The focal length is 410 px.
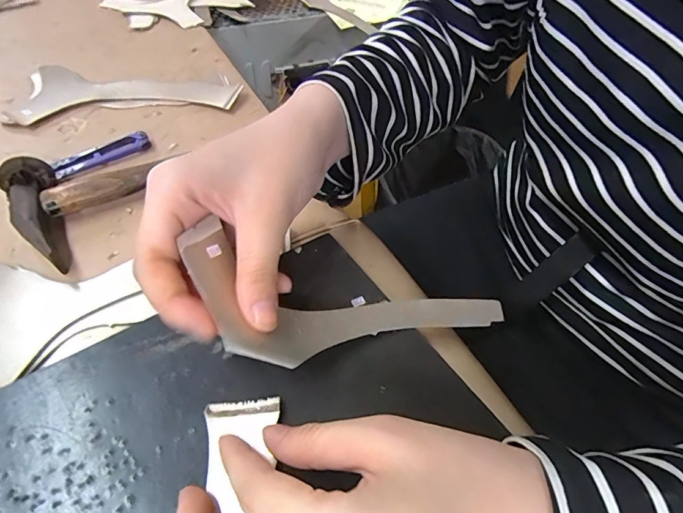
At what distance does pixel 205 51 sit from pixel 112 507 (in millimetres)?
432

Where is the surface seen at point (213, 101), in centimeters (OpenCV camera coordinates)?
(-11.7, -14.2, 38.8)

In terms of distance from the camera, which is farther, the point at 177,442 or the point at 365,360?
the point at 365,360

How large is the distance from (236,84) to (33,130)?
6.85 inches

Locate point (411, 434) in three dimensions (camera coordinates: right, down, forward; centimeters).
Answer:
(2.7, 6.8, 15.6)

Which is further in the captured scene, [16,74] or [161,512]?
[16,74]

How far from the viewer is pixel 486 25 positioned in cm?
31.1

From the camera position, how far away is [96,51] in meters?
0.450

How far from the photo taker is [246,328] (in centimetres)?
18.8

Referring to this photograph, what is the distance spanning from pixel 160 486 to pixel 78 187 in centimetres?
21.4

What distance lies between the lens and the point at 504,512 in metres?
0.130

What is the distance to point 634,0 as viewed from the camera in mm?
200

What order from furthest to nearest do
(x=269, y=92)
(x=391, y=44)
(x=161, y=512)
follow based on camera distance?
1. (x=269, y=92)
2. (x=391, y=44)
3. (x=161, y=512)

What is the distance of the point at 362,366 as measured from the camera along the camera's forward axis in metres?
0.219

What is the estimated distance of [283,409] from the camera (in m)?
0.198

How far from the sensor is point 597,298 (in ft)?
1.043

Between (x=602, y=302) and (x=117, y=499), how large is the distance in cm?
33.7

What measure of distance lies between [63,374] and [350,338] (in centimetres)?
14.0

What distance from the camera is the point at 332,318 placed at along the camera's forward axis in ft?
0.725

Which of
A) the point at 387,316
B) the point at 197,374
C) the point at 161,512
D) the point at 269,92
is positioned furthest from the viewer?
the point at 269,92

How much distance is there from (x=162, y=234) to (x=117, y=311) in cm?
10.6

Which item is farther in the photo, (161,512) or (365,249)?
(365,249)

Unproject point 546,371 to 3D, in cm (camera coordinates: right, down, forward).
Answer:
(17.3, 9.7, 34.0)
